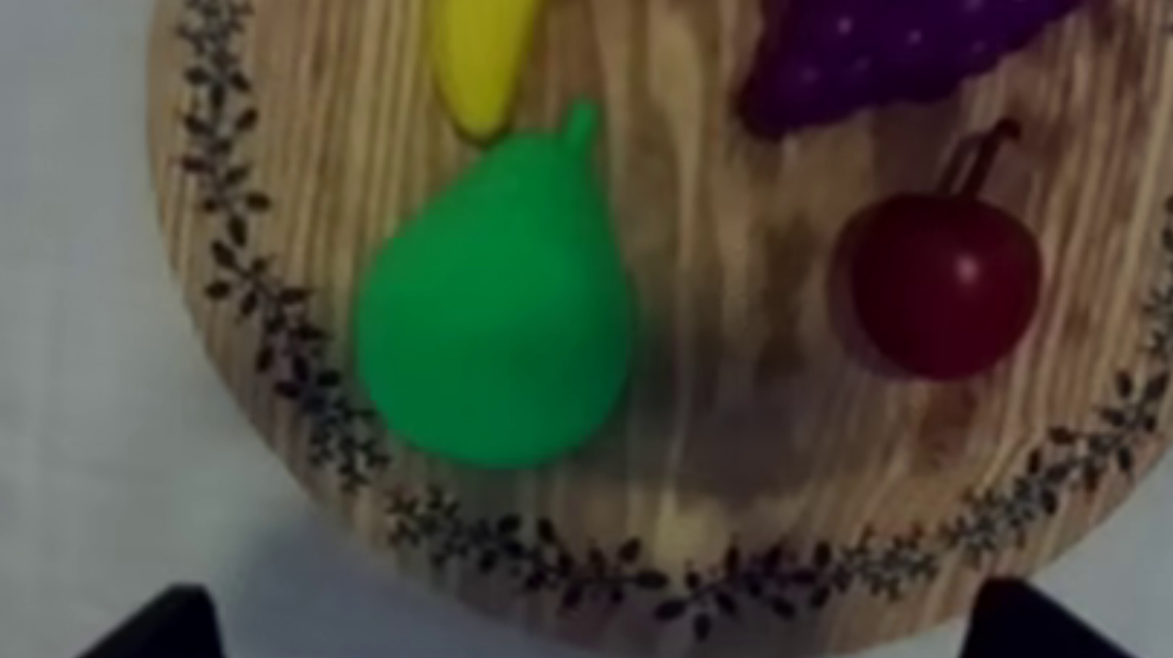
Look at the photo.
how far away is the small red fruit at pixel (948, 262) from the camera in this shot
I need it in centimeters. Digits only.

25.9

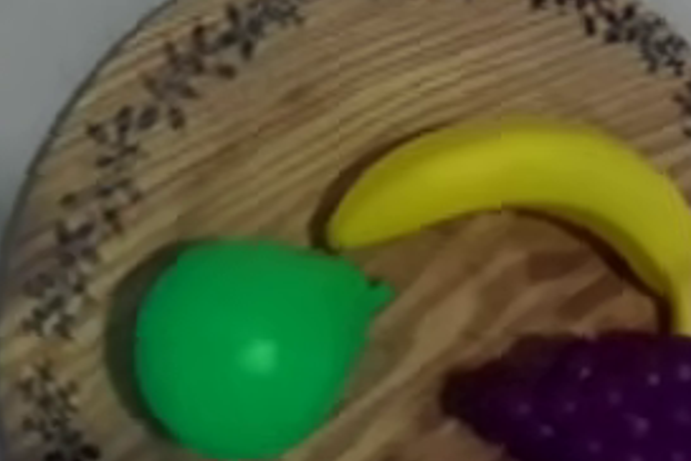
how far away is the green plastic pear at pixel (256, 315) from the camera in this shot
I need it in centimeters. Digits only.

28.9

